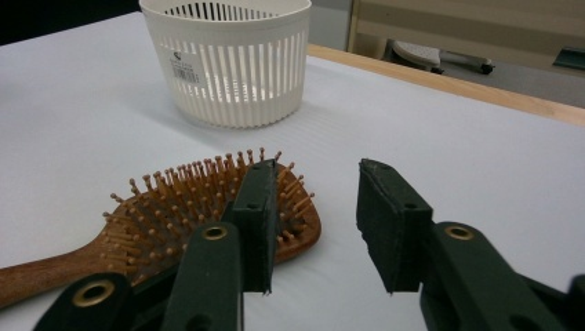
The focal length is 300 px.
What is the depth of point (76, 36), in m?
0.487
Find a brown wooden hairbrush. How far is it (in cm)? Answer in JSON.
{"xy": [137, 247], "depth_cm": 17.6}
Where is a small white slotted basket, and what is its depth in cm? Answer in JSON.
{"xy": [231, 43], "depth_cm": 23.0}
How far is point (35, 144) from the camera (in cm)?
27.1
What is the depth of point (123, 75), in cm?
38.2
